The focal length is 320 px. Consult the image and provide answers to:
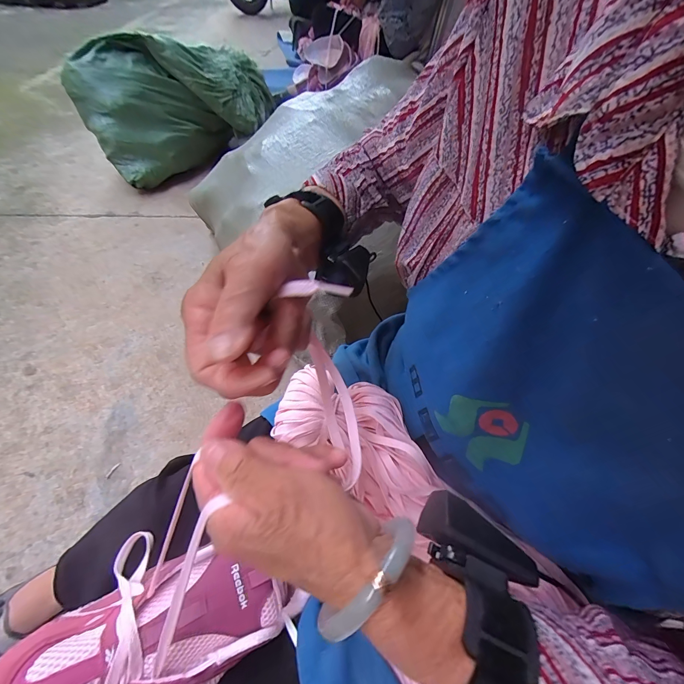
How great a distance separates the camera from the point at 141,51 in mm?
1183

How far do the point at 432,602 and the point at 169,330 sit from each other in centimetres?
93.8

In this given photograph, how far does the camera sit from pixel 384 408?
31.7 centimetres

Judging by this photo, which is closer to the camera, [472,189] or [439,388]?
[472,189]

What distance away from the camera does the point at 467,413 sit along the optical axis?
239 millimetres

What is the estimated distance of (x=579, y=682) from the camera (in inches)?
5.46

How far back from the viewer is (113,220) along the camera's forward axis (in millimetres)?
1202

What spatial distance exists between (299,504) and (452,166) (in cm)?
23.7

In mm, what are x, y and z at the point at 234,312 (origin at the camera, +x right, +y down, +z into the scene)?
(-54, -15, 161)

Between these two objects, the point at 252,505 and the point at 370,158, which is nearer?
the point at 252,505

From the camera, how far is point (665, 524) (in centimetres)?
14.8

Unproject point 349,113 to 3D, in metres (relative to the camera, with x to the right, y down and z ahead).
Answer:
(0.020, -0.587, 0.824)

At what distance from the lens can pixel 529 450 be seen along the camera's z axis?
22.6cm

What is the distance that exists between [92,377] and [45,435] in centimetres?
15.4

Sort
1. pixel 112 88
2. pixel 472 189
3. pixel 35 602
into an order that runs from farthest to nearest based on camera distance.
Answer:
1. pixel 112 88
2. pixel 35 602
3. pixel 472 189

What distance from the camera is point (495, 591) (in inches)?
6.68

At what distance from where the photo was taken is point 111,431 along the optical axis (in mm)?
722

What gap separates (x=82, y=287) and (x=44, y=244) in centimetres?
30.7

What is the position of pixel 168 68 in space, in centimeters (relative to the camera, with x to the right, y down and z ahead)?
(-68.1, -107.6, 125.7)

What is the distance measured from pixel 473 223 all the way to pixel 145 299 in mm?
1022

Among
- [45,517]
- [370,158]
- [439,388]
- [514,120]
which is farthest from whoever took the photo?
[45,517]

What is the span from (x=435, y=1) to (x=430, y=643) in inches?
94.09

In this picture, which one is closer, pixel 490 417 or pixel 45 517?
pixel 490 417
